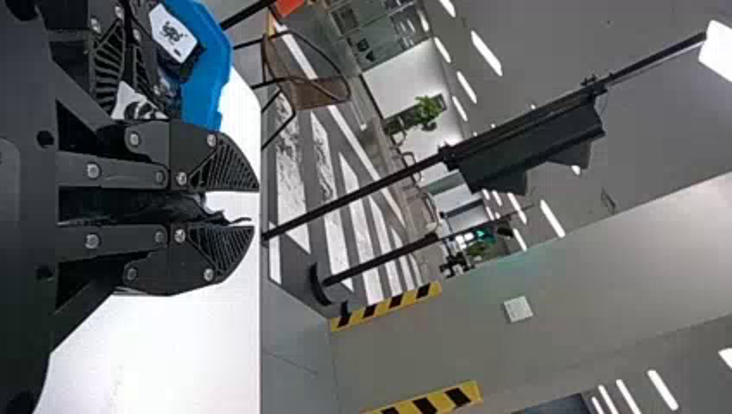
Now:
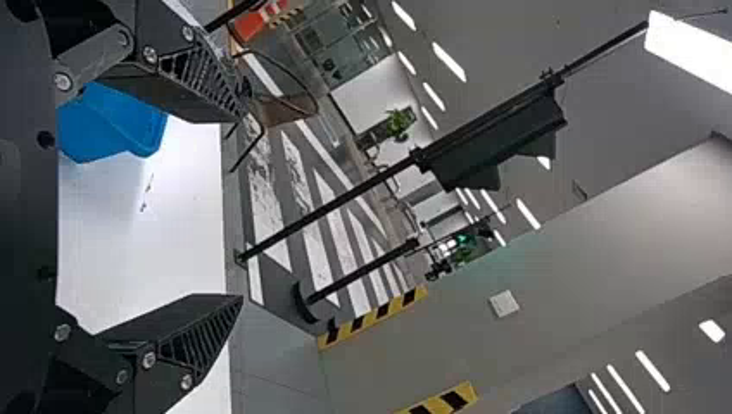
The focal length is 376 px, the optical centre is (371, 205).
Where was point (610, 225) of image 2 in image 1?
[637, 241]
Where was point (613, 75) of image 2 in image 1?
[660, 84]
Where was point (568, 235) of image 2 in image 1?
[592, 247]
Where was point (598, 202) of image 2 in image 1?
[627, 217]
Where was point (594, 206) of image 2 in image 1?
[623, 220]
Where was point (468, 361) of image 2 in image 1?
[476, 361]
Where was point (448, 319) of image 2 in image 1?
[459, 318]
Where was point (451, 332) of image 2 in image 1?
[462, 330]
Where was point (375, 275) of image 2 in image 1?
[391, 265]
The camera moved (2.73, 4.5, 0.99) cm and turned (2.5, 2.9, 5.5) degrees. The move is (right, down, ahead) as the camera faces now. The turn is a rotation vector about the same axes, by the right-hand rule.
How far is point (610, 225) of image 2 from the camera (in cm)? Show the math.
Match in image 1: (637, 241)
Lens distortion: small
Corrected for the turn = (637, 241) rotated by (-2.5, -2.9, -5.5) degrees = (613, 232)
Disparity in y = 232 - 225 = 7 px, too small to triangulate
Depth ≈ 209.9 cm
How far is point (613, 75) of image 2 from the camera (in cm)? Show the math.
Match in image 1: (660, 84)
Lens distortion: small
Corrected for the turn = (660, 84) rotated by (-2.5, -2.9, -5.5) degrees = (616, 81)
Disparity in y = 81 - 75 = 6 px, too small to triangulate
Depth ≈ 277.4 cm
